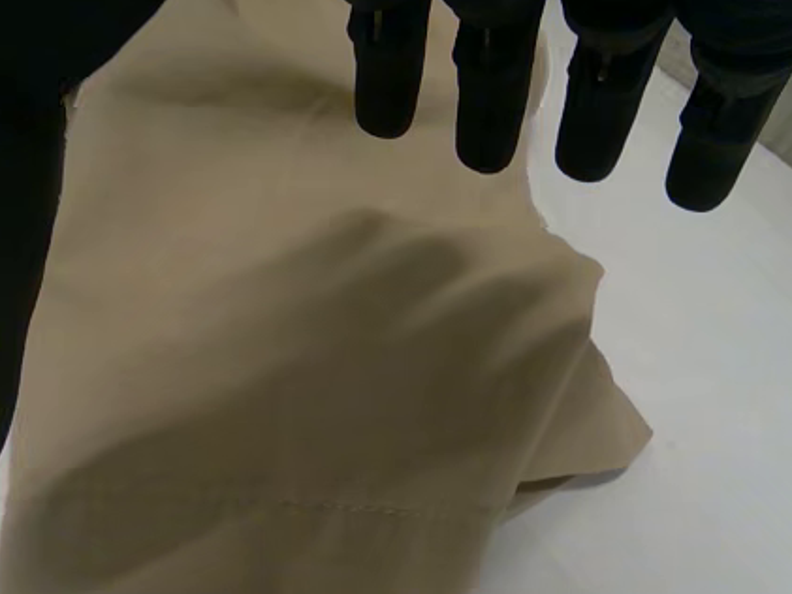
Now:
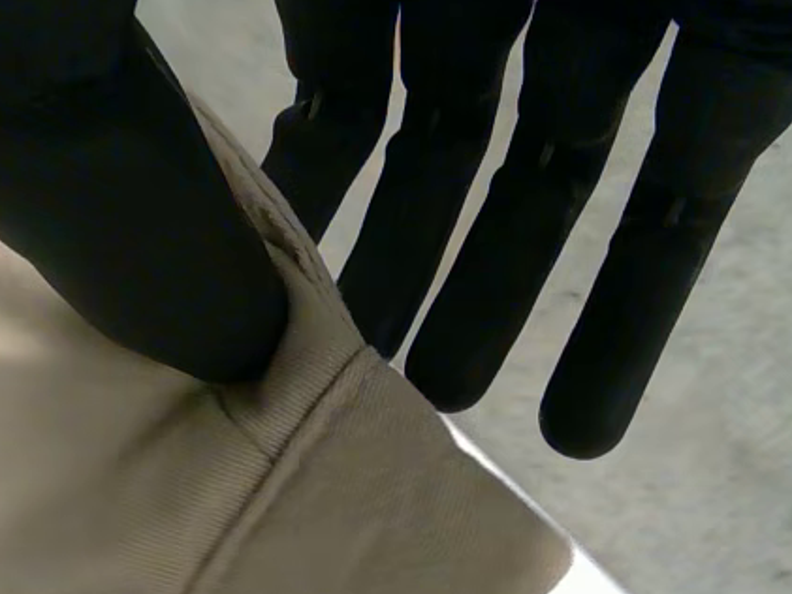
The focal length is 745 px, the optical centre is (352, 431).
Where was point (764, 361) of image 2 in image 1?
out of view
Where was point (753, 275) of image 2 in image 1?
out of view
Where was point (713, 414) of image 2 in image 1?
out of view
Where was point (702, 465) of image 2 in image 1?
out of view
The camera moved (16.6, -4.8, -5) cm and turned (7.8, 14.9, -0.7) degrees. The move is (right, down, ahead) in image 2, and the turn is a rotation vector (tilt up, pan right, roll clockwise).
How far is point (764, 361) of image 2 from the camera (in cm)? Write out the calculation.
In image 1: out of view, so can't triangulate
Depth by eye: about 56.9 cm
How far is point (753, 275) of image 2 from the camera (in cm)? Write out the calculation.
In image 1: out of view, so can't triangulate
Depth by eye: about 56.2 cm
